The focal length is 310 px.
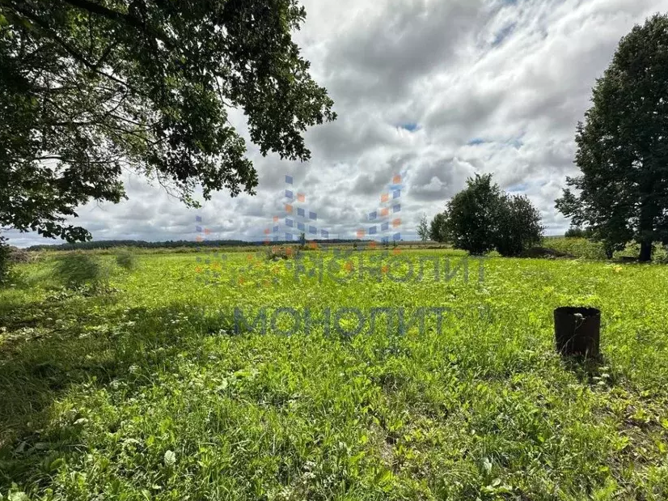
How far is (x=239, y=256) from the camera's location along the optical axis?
25614mm

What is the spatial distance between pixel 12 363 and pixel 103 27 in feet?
19.1

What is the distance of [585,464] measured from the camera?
2.15 metres

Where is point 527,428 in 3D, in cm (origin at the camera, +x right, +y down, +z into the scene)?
(172, 159, 259)

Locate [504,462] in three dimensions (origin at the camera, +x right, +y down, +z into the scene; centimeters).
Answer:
(134, 168, 228)

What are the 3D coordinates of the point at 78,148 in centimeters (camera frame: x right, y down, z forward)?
(-582, -228, 743)

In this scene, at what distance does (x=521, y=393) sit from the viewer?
311 cm

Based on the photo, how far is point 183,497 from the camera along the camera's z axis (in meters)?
1.97

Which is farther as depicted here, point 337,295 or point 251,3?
point 337,295

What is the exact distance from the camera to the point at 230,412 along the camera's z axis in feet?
9.33

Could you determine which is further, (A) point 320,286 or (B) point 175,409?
(A) point 320,286

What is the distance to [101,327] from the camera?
548 centimetres

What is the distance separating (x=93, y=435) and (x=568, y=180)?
93.7 ft

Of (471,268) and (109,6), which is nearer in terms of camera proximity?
(109,6)

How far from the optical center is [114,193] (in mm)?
7862

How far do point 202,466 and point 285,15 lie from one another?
297 inches

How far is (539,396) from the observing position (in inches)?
122

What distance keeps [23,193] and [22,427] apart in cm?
441

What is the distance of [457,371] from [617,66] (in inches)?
1110

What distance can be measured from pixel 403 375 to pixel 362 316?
2344 mm

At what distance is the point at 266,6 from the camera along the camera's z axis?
612cm

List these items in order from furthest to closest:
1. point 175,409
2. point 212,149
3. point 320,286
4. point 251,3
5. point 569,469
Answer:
1. point 320,286
2. point 212,149
3. point 251,3
4. point 175,409
5. point 569,469

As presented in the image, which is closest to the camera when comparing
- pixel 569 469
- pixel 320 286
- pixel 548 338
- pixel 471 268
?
pixel 569 469
